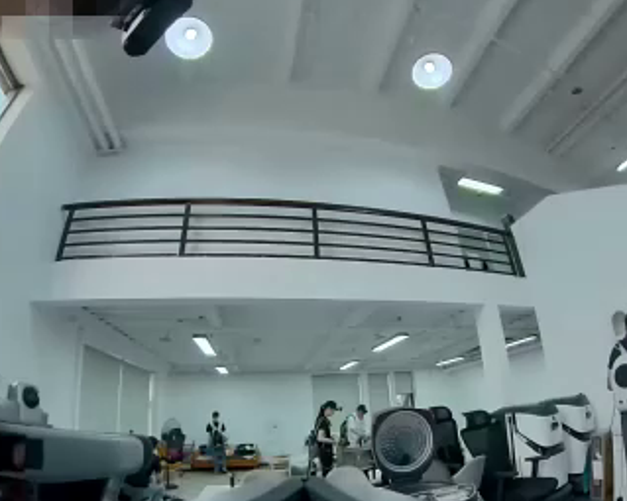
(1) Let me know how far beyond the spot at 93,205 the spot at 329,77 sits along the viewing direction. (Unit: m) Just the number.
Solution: 1.60
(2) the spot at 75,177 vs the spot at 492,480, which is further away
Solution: spot at 75,177
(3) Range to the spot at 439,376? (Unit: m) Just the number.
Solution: 6.43
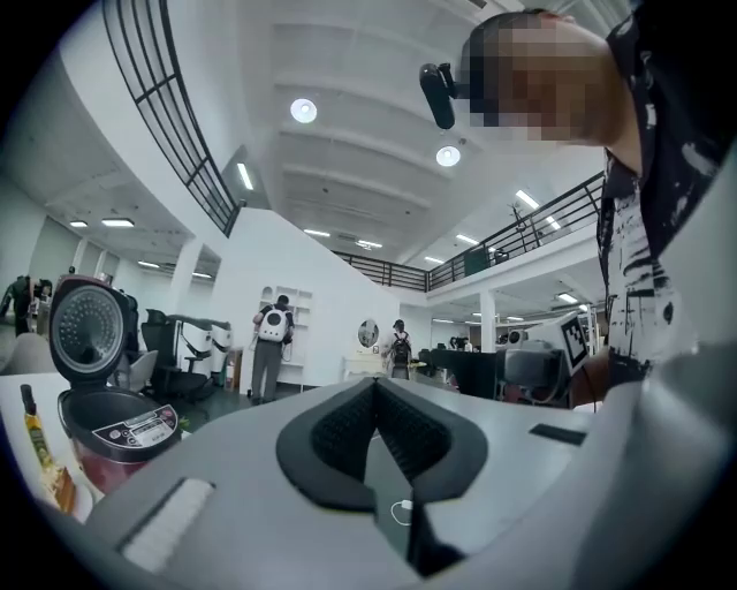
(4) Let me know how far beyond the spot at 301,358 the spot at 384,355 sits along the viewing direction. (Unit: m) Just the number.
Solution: 0.56
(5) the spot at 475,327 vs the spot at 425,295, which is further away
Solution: spot at 475,327
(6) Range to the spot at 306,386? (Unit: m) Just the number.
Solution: 2.97
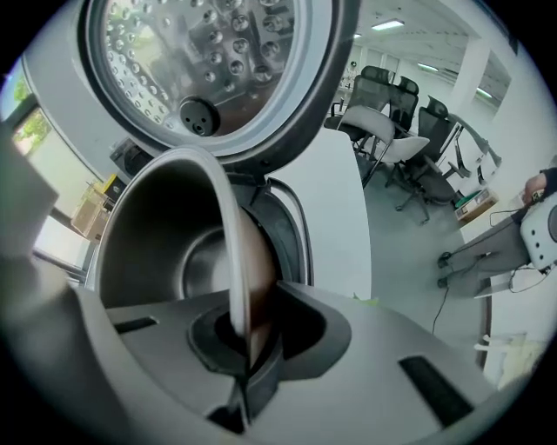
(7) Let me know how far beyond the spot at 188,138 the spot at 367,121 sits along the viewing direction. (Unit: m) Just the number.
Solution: 0.64
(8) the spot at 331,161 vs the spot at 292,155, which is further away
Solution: spot at 331,161
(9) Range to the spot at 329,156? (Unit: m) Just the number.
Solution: 0.47
